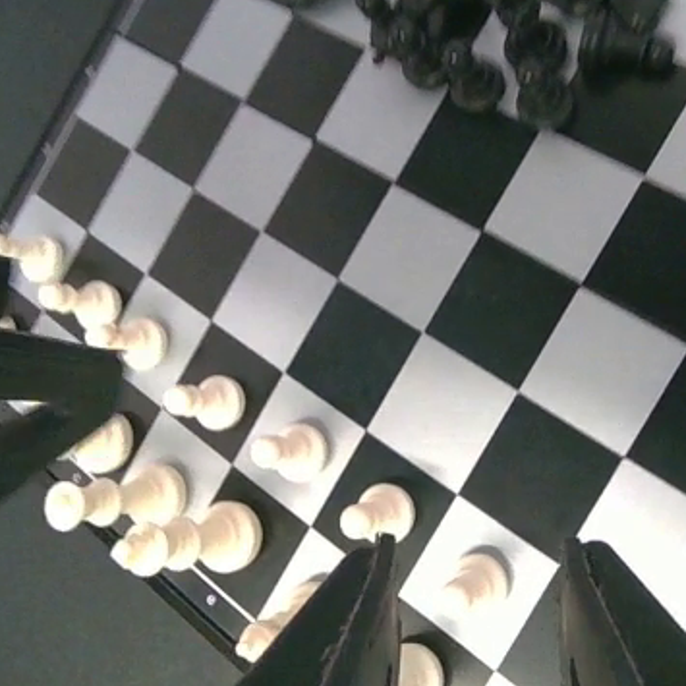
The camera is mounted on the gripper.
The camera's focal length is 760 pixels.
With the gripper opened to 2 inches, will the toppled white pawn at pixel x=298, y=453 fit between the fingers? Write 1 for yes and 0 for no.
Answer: 1
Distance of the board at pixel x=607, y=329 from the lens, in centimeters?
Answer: About 19.2 centimeters.
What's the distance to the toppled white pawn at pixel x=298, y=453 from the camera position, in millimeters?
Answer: About 206 millimeters.
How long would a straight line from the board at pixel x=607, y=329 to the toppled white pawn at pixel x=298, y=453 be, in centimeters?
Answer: About 8.9 centimeters.
